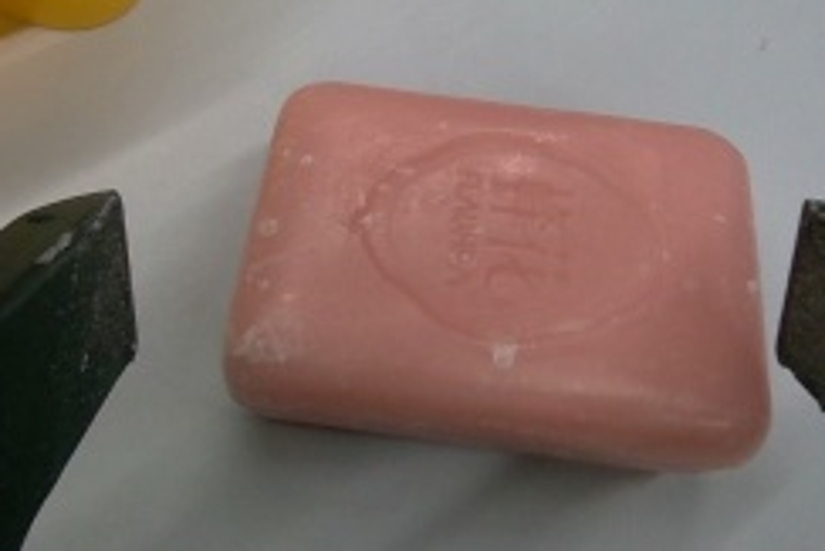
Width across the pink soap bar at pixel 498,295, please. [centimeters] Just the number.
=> 5.0
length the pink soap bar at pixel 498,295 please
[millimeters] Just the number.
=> 72
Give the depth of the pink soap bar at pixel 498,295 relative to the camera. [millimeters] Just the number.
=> 101
